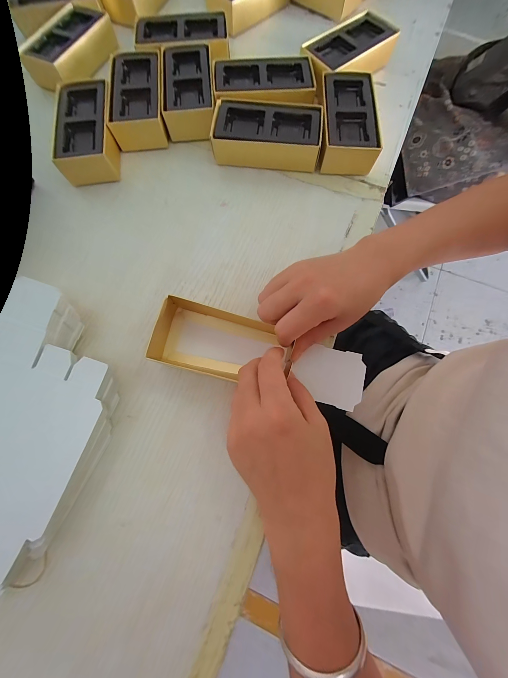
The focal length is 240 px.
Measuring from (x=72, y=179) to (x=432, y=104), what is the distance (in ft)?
2.336

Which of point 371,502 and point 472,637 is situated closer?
point 472,637

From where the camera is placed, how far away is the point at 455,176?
53.2 cm

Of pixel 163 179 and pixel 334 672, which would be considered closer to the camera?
pixel 334 672

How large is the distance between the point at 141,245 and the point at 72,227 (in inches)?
3.33

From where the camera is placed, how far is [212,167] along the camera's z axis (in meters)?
0.286

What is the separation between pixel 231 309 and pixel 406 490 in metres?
0.245

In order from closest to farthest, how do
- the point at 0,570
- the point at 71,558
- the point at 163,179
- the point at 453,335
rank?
1. the point at 0,570
2. the point at 71,558
3. the point at 163,179
4. the point at 453,335

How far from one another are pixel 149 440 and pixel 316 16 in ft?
1.961

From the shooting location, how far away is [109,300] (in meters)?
0.249

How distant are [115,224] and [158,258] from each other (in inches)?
2.85

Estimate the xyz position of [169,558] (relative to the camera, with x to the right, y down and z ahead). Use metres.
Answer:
(-0.066, 0.171, 0.190)

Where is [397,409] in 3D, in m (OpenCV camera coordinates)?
(0.175, 0.086, 0.297)

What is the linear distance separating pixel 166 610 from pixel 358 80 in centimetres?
53.5

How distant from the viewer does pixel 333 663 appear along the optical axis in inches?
5.68

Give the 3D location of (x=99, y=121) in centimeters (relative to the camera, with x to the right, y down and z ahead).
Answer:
(-16.8, -23.5, 26.3)

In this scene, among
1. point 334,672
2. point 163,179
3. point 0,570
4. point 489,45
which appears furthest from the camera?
point 489,45

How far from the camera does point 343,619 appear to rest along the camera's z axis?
14.6 centimetres

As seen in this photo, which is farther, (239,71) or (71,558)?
(239,71)

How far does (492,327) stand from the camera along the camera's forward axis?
0.981 meters

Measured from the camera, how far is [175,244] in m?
0.264

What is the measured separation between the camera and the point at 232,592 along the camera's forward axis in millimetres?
184

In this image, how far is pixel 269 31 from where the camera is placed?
1.127ft
